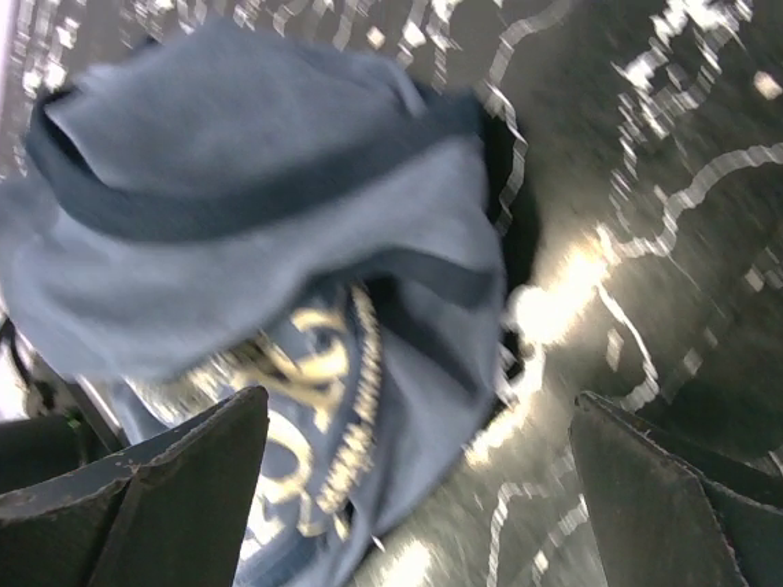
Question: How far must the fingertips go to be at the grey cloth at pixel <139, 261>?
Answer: 10.0 centimetres

